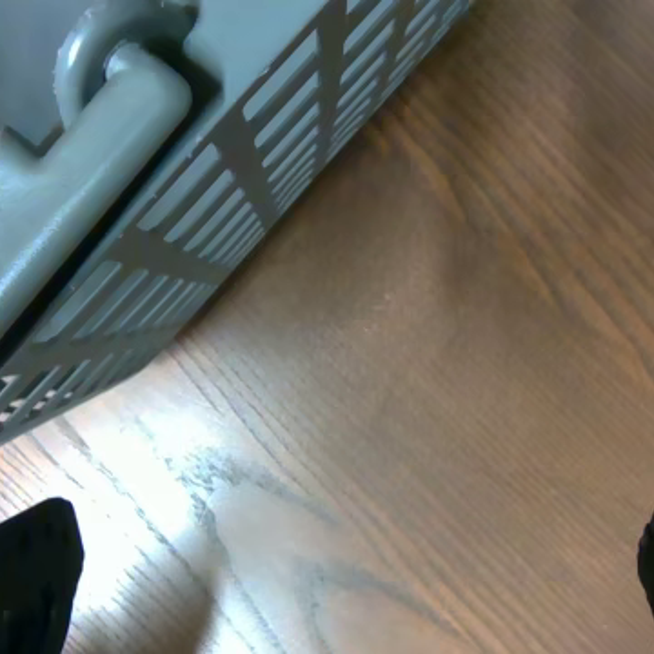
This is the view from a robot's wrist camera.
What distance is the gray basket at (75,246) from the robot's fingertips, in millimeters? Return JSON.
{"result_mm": 70}

